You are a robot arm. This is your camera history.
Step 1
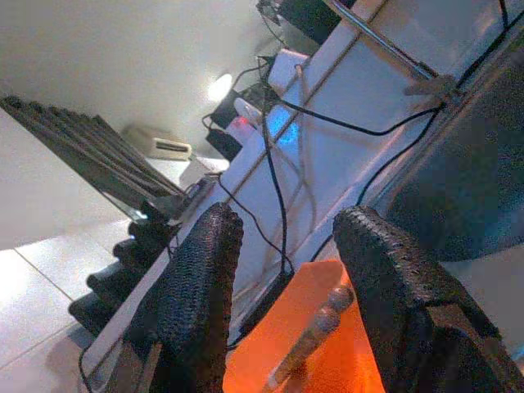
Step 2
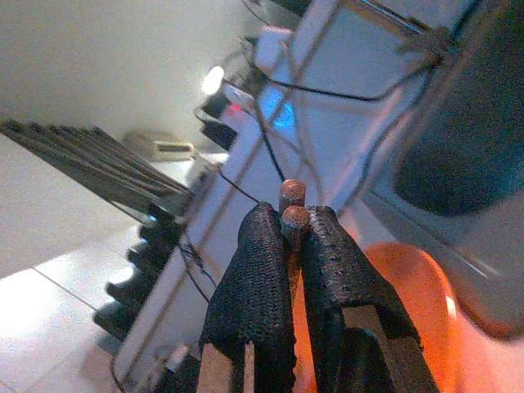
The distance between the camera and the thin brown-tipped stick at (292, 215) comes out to 0.084 m.
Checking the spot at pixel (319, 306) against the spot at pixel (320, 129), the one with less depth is the spot at pixel (319, 306).
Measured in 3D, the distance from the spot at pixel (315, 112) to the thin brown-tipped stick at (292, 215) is 0.542 m.
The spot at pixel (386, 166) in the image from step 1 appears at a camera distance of 0.571 m.
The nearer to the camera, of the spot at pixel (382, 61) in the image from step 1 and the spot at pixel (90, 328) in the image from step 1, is the spot at pixel (382, 61) in the image from step 1.
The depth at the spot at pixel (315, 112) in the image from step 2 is 0.596 m.
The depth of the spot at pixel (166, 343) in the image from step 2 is 0.733 m.
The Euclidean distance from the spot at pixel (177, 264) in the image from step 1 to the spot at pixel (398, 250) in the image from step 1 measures 0.050 m.
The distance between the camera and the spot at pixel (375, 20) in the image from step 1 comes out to 0.564 m.
